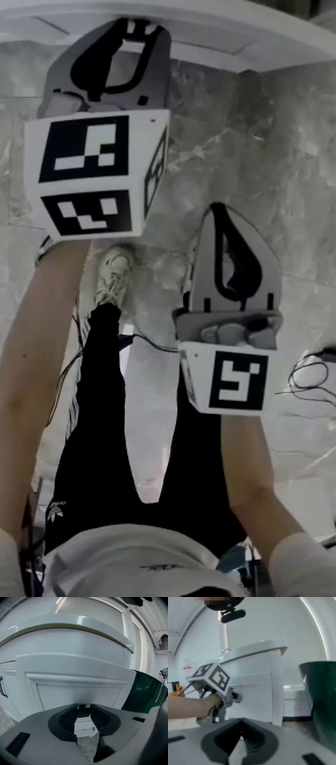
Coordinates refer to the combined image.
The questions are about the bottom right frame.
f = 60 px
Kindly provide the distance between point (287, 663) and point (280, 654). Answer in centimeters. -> approx 68.7 cm
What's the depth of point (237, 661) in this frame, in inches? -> Depth: 12.7 in.
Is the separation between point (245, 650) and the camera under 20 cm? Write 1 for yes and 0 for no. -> 0
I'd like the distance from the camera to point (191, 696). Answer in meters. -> 1.026 m or so.
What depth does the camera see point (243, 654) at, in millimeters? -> About 296 mm from the camera.
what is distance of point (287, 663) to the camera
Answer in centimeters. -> Maybe 82.9 cm.
